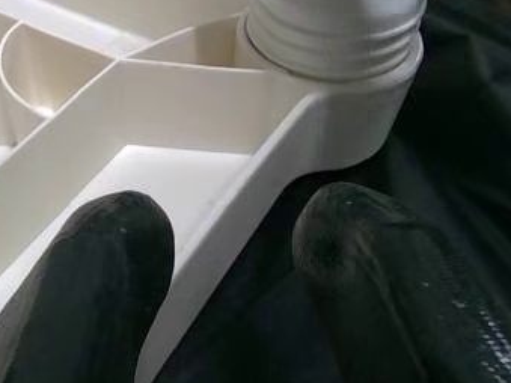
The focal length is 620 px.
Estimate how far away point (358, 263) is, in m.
0.074
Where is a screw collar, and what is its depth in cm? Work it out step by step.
Location: (332, 24)
Edges: (246, 9), (416, 37)
Span in pixels = sqrt((416 - 246)^2 + (37 - 9)^2) = 172 px
True span ≈ 4.3 cm
Depth = focal length * true span / span in pixels = 620 * 4.3 / 172 = 15.5 cm
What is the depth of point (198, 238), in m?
0.126
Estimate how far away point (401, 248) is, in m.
0.071
